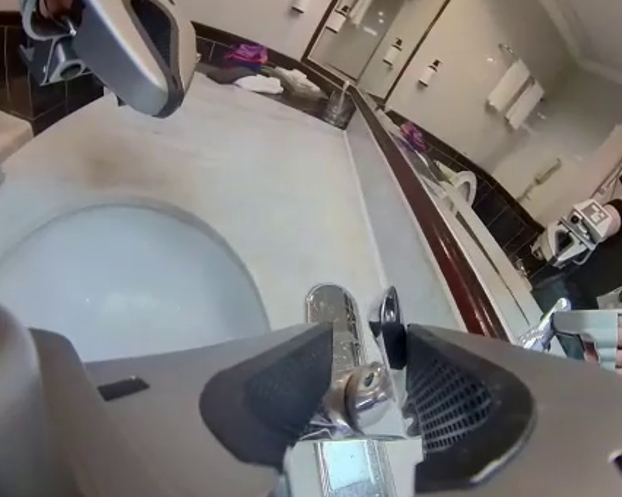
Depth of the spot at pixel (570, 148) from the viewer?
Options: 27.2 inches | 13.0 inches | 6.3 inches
27.2 inches
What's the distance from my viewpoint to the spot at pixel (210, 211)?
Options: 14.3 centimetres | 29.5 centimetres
29.5 centimetres
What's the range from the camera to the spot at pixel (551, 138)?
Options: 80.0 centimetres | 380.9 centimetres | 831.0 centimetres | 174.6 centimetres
80.0 centimetres
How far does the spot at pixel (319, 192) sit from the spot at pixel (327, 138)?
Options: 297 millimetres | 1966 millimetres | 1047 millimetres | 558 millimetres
297 millimetres
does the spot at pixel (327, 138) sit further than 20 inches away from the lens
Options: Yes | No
Yes
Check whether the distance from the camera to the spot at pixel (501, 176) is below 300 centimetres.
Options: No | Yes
Yes
